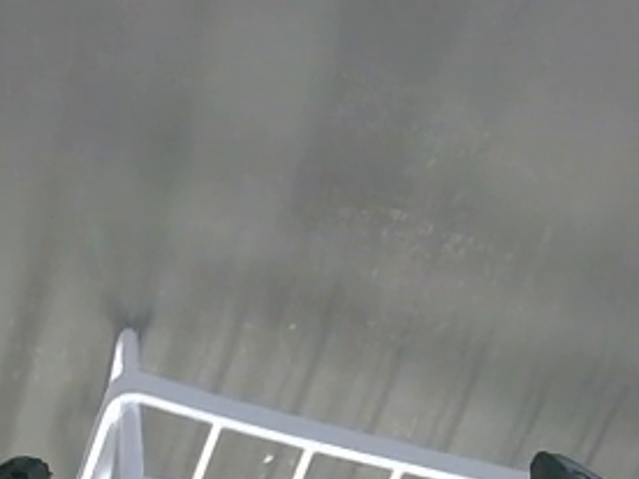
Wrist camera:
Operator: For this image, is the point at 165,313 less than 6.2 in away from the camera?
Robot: no
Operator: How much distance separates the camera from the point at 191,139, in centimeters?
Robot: approx. 25.3 cm
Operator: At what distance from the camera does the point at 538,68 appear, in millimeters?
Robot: approx. 267 mm
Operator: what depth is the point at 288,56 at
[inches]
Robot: approx. 9.9 in
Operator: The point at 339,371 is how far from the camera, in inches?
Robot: approx. 11.0 in
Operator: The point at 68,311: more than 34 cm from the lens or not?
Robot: no
